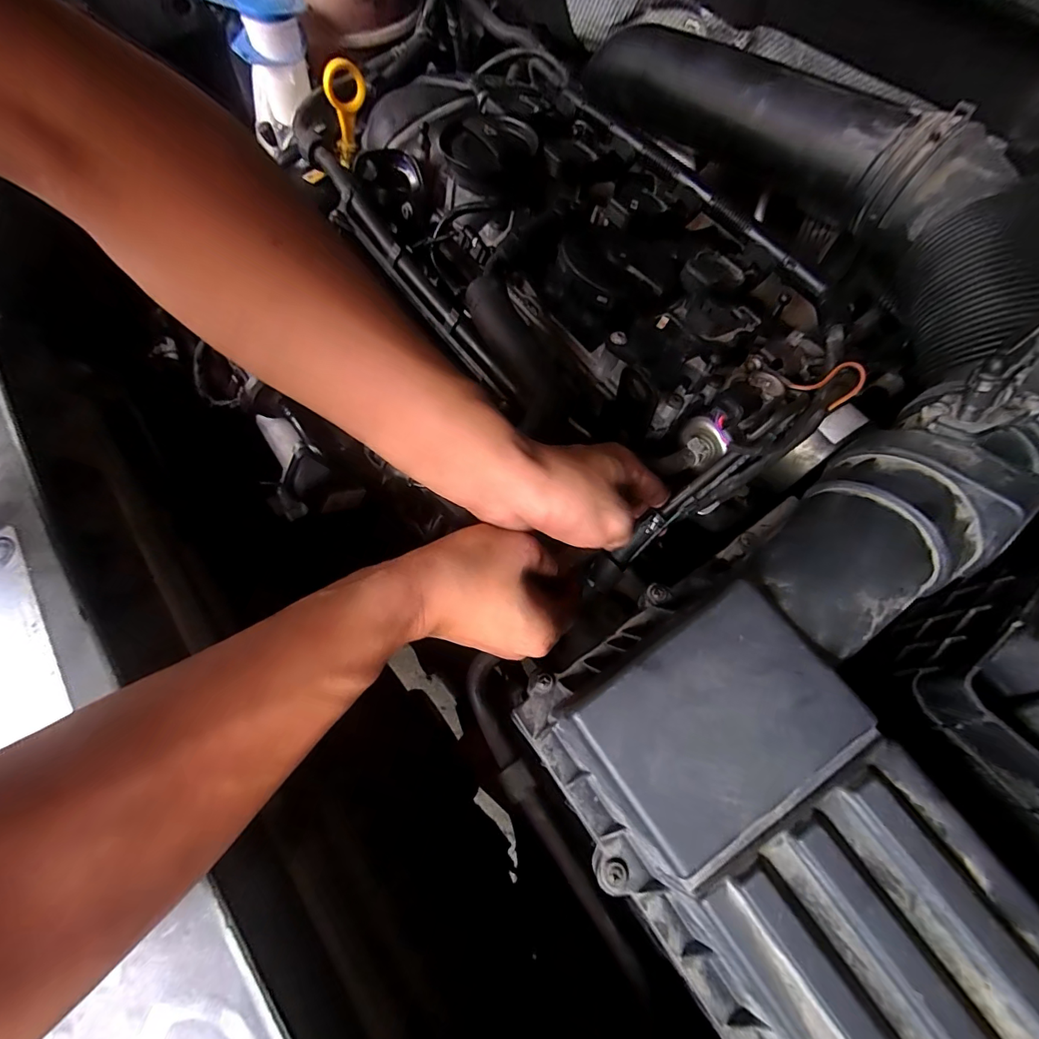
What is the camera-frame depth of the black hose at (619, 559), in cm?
34.0
